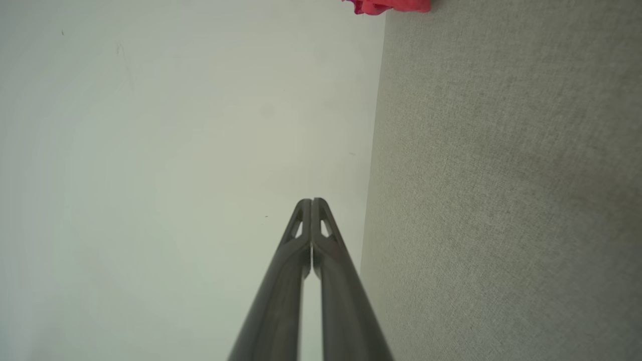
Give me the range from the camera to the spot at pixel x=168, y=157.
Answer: Somewhere near 40.5 cm.
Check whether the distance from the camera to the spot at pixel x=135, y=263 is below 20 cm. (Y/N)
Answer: N
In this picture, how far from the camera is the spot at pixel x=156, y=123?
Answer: I'd estimate 39.3 cm.
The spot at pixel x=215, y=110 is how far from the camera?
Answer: That's 39.8 cm.
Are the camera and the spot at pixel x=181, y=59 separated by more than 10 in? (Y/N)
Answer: Y
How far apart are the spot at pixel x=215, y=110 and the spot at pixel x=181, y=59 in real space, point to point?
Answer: It comes to 9.2 cm.
